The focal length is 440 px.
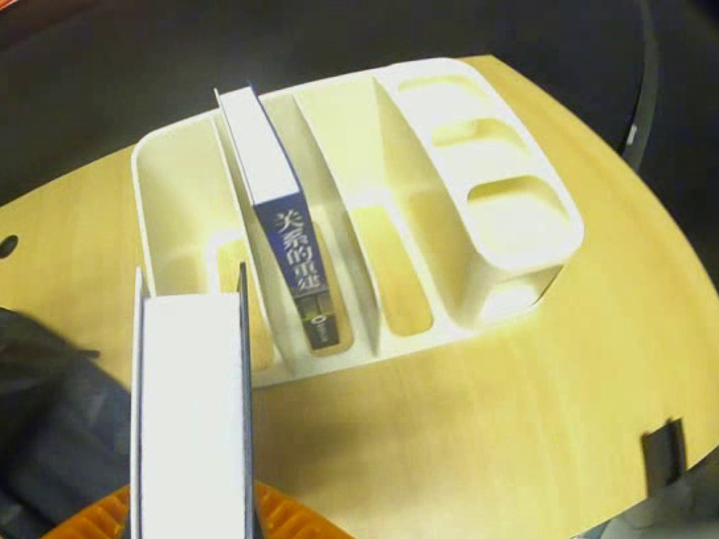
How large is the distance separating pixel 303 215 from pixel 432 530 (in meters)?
0.305

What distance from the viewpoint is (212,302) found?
0.121m

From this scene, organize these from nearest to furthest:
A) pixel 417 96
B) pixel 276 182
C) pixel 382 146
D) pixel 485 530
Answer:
1. pixel 276 182
2. pixel 485 530
3. pixel 417 96
4. pixel 382 146

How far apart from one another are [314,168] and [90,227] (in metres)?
0.360

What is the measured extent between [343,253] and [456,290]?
0.443 feet

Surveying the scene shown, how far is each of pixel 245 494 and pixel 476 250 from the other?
0.248 metres

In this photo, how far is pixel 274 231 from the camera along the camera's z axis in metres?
0.248

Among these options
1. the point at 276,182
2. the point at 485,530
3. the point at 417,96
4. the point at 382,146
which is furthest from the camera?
the point at 382,146

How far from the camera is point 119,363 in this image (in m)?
0.410

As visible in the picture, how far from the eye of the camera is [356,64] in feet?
2.052

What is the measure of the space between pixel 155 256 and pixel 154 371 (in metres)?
0.258

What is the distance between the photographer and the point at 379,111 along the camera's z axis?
0.408 meters

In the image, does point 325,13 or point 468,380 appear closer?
point 468,380

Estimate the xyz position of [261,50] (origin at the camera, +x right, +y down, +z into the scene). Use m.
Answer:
(-0.105, -0.364, 0.544)

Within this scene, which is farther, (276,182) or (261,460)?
(261,460)

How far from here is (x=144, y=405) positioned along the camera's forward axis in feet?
0.330

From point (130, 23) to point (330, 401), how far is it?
1.847 ft

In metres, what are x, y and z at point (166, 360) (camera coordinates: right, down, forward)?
(-0.054, 0.029, 0.109)

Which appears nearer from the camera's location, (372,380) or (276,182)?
(276,182)

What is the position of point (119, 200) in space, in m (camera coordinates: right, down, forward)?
(-0.348, -0.128, 0.563)

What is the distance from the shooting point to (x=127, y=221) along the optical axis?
535 millimetres

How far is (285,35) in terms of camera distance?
0.530m

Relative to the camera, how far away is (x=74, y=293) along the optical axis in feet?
1.553
